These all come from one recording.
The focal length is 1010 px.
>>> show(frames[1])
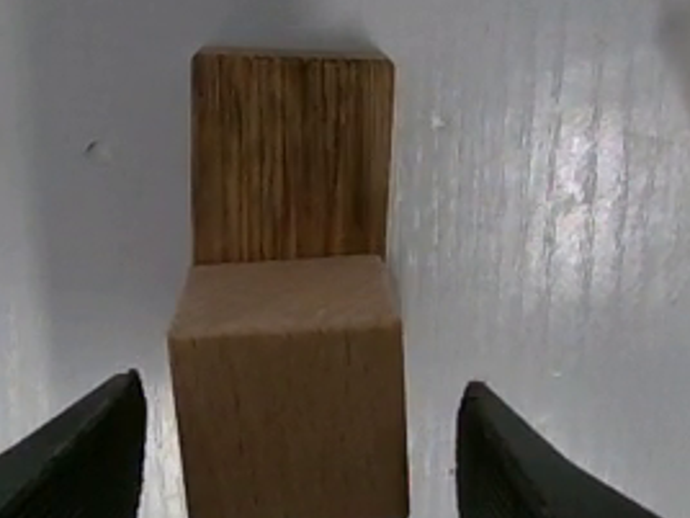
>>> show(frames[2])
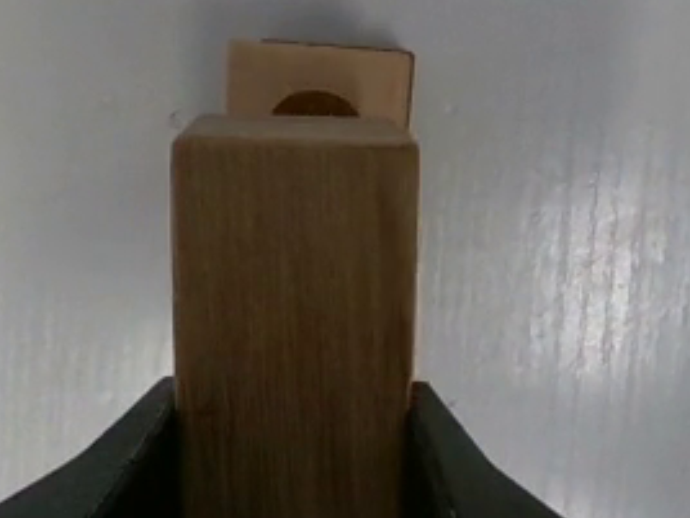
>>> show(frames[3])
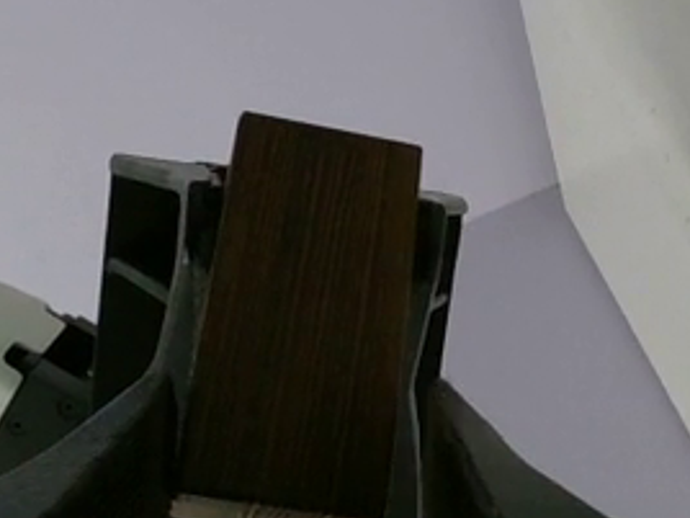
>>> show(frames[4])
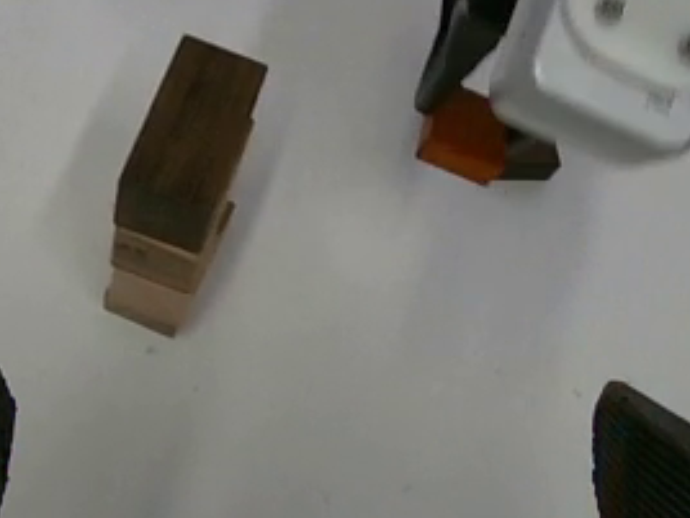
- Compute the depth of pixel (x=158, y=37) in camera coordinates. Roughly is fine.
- 45 cm
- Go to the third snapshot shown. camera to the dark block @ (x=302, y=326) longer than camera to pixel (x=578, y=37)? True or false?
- false
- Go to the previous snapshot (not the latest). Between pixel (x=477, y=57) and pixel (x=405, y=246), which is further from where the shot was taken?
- pixel (x=477, y=57)
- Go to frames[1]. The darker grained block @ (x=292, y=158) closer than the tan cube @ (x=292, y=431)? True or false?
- false
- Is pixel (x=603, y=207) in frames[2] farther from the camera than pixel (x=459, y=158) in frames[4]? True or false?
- false
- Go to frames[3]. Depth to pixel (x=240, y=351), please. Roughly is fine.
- 14 cm
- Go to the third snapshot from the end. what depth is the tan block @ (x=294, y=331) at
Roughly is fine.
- 12 cm
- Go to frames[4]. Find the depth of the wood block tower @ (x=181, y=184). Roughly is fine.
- 30 cm
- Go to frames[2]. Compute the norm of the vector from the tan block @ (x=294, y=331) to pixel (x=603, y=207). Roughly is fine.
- 11 cm
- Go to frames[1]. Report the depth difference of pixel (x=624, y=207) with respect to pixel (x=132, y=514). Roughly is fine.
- 3 cm
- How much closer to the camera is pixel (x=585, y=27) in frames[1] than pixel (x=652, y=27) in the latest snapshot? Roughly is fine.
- 5 cm
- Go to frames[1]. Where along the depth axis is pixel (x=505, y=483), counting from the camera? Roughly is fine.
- 10 cm
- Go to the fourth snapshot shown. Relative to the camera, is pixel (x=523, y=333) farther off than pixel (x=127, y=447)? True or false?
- true
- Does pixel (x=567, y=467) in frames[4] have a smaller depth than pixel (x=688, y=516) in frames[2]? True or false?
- false
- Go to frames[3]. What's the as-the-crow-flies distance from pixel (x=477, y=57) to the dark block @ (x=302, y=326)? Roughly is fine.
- 74 cm
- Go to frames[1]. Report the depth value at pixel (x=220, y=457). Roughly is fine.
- 13 cm
